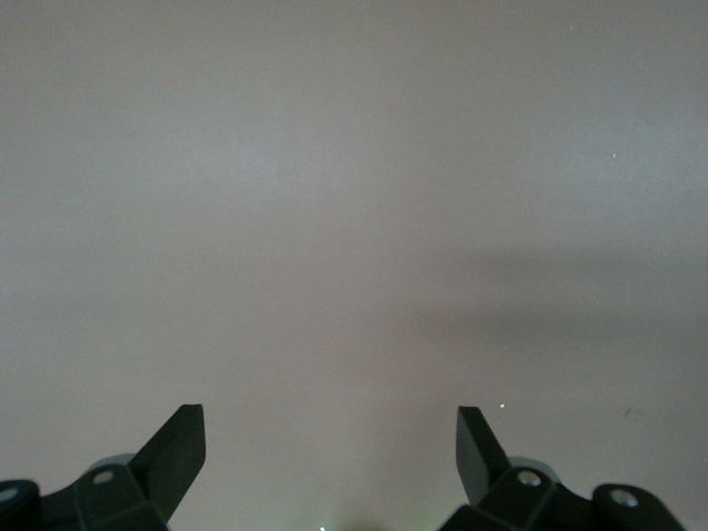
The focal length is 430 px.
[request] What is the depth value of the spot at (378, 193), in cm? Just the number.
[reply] 61.5
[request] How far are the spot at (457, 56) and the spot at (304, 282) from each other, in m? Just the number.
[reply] 0.381
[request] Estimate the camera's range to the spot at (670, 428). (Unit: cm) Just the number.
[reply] 64.1
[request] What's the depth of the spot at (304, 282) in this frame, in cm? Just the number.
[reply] 64.3
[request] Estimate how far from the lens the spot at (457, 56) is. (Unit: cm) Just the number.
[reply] 58.0
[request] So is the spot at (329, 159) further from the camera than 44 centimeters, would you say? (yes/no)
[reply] yes
